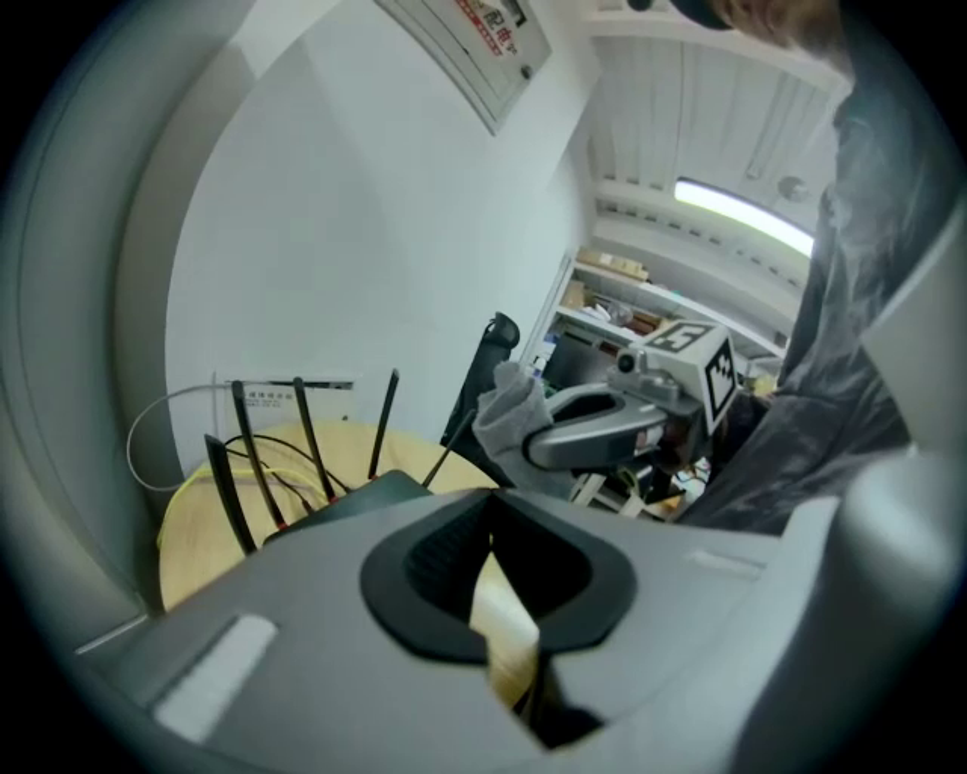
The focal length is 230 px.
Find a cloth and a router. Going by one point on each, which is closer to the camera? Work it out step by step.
Cloth: pixel (512, 410), depth: about 14.1 cm
Router: pixel (363, 498), depth: about 28.2 cm
Depths: 14.1 < 28.2
Closer to the camera: cloth
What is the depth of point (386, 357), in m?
0.582
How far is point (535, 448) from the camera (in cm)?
13.8
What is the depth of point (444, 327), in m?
0.721
